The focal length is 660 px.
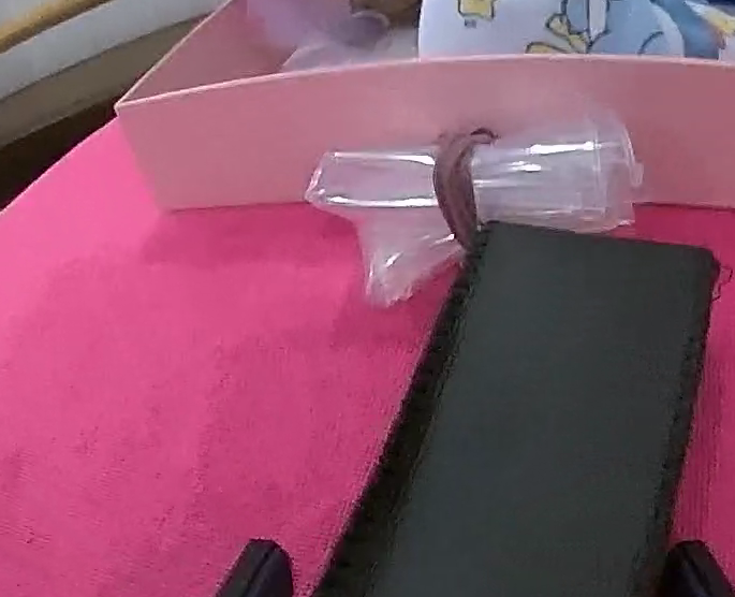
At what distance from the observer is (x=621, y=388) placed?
0.117 metres

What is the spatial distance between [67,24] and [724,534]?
1.814m

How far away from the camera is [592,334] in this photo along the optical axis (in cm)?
12.7

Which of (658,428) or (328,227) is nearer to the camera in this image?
(658,428)

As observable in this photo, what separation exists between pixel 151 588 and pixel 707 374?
14.4cm

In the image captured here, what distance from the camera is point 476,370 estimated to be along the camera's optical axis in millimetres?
128

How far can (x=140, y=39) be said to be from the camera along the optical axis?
5.075 feet

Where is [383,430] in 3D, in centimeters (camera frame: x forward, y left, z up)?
(15.5, -0.4, -3.1)

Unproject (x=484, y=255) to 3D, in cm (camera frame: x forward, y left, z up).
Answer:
(14.9, -2.6, 1.0)

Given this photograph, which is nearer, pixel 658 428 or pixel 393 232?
pixel 658 428

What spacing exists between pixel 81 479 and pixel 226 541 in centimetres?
5.1

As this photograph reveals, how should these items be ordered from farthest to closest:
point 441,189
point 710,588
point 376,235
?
1. point 376,235
2. point 441,189
3. point 710,588

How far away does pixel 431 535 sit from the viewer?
0.345ft

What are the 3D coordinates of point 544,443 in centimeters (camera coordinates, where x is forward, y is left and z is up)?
(11.3, -3.2, -2.6)

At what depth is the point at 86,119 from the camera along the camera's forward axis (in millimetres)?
1339

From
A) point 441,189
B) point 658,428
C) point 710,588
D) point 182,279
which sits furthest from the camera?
point 182,279

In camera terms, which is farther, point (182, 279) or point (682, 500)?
point (182, 279)

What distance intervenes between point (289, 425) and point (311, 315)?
3.7 cm

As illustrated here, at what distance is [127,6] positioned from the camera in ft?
4.935

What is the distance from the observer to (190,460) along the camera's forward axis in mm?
160

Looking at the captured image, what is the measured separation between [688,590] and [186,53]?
10.19 inches

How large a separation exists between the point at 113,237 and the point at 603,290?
0.593 feet

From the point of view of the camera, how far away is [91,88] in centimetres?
139.3
